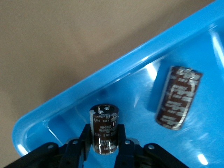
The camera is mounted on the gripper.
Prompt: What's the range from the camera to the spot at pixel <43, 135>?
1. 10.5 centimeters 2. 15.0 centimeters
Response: 2. 15.0 centimeters

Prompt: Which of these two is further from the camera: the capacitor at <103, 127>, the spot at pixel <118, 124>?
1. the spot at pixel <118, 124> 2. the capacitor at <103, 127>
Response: 1. the spot at pixel <118, 124>

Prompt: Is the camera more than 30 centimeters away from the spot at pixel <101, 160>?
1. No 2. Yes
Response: 1. No

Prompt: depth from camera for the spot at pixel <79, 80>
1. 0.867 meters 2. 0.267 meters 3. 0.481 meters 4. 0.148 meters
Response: 4. 0.148 meters

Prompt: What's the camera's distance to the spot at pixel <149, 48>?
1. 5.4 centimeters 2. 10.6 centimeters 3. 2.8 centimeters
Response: 2. 10.6 centimeters

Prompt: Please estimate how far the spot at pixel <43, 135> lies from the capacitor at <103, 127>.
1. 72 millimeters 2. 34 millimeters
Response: 1. 72 millimeters

